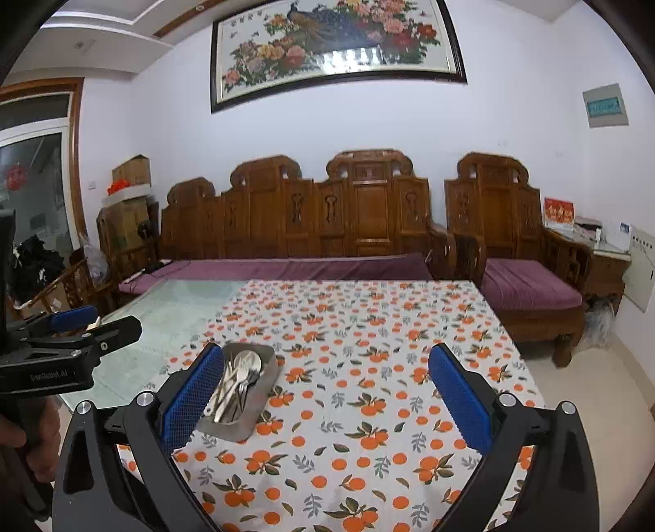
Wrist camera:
Input: Between the wooden chair located at (524, 254) and the tray located at (262, 403), which is further from where the shot was taken? Reply in plain English.
Output: The wooden chair, by depth.
Input: Compare the surface at (182, 251) with the surface at (536, 292): which one is closer to the camera? Reply in plain English.
Output: The surface at (536, 292) is nearer the lens.
Input: So how far away from us is the surface at (487, 359) in this picture? (in inches) Reply in plain English.
Output: Depth: 17.5 inches.
Input: Who's farther from the camera here, the surface at (208, 279) or the surface at (438, 409)? Reply in plain English.
Output: The surface at (208, 279) sits farther back.
Input: The surface at (275, 453) or the surface at (437, 178), farther from camera? Reply in plain English.
Output: The surface at (437, 178) is deeper.
